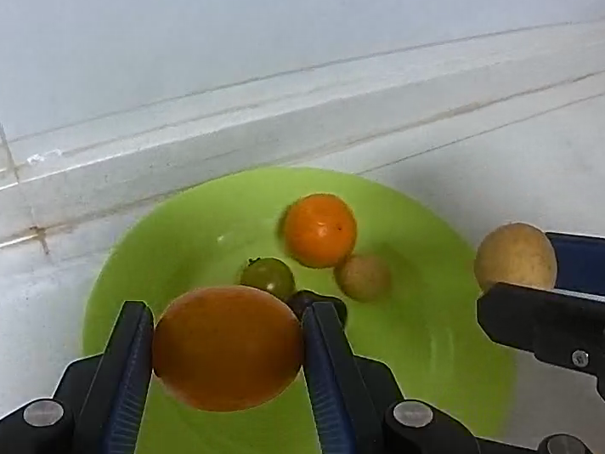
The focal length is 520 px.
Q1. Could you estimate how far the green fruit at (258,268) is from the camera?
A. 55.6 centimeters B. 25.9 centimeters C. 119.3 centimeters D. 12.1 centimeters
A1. B. 25.9 centimeters

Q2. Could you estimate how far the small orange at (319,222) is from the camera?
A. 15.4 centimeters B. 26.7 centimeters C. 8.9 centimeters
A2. B. 26.7 centimeters

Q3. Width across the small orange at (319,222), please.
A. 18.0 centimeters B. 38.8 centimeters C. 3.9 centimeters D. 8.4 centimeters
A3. C. 3.9 centimeters

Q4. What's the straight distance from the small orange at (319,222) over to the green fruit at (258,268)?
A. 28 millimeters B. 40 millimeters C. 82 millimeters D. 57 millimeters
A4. B. 40 millimeters

